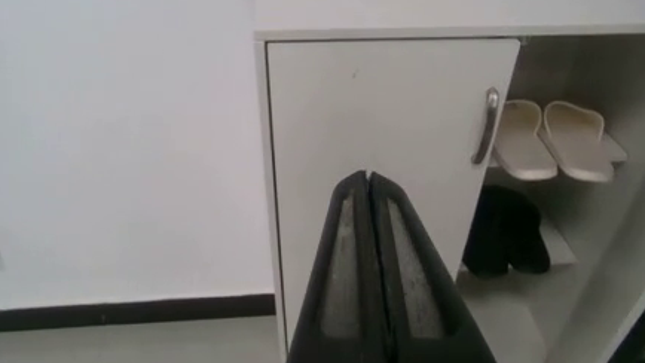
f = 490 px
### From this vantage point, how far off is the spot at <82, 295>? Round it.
Roughly 40 in.

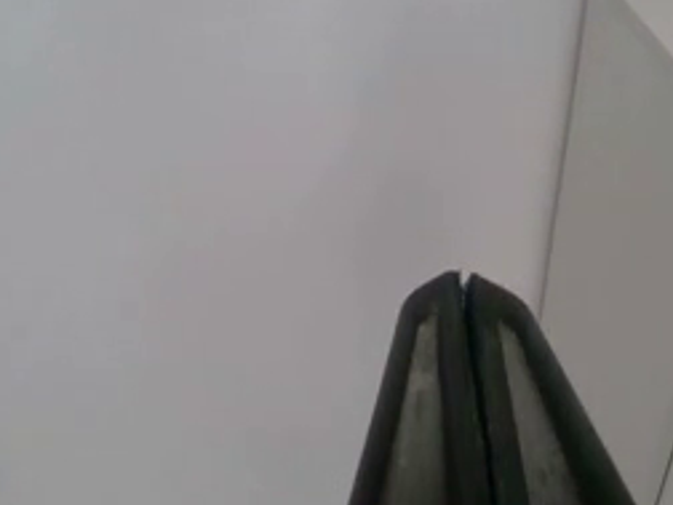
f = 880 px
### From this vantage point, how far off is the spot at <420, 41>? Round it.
Roughly 25 in.

